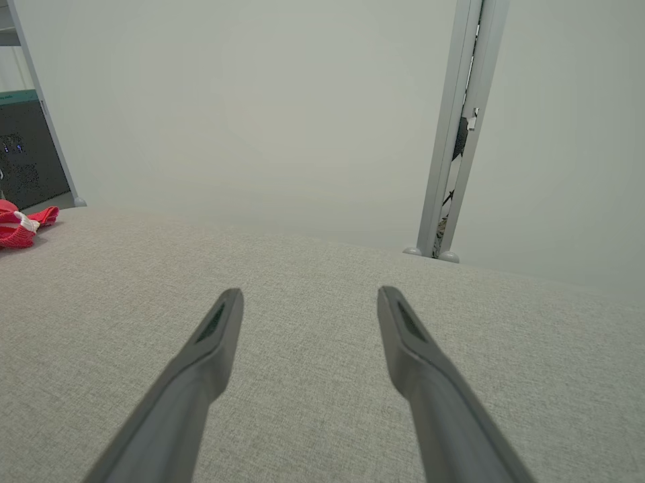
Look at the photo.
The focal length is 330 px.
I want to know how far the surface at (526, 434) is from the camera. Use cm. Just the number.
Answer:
19.0
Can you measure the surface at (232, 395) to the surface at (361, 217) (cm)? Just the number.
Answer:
49.5
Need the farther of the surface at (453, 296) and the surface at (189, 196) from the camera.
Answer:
surface at (189, 196)
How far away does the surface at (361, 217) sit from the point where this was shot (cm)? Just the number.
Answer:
65.7
